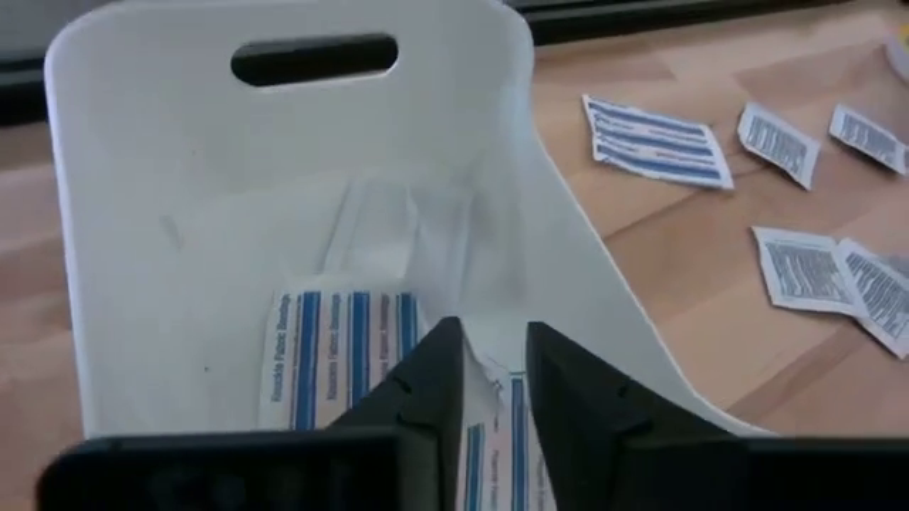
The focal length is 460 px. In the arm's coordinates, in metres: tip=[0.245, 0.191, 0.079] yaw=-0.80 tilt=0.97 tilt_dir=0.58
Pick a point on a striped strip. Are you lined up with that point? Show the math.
Striped strip: pixel (304, 375)
Going straight down, the gripper lands at: (436, 415)
Error right in the image ≈ -0.048 m
Error up in the image ≈ 0.010 m
Image right, in the arm's axes = (cos(yaw), sin(yaw)) = (cos(-0.80), sin(-0.80)) = (0.697, -0.717)
Image up, in the arm's axes = (-sin(yaw), cos(yaw)) = (0.717, 0.697)
Move = error right · image right + error up · image up = -0.048 · (0.697, -0.717) + 0.010 · (0.717, 0.697) = (-0.026, 0.041) m
Target = tip + move = (0.245, 0.191) + (-0.026, 0.041) = (0.219, 0.232) m
Length of the move = √((-0.026)² + 0.041²) = 0.049 m
Lined up (within 0.02 m)? 0.049 ≥ 0.02, so no
